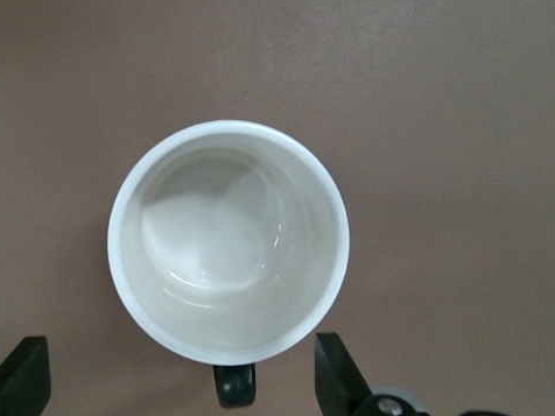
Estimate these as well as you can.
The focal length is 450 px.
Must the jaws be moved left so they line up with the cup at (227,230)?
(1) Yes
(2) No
2
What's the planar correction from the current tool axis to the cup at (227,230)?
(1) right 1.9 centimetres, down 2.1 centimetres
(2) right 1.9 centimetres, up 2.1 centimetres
2
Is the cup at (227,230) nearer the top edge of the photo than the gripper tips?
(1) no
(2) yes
2
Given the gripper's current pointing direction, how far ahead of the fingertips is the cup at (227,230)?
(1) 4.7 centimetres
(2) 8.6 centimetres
2
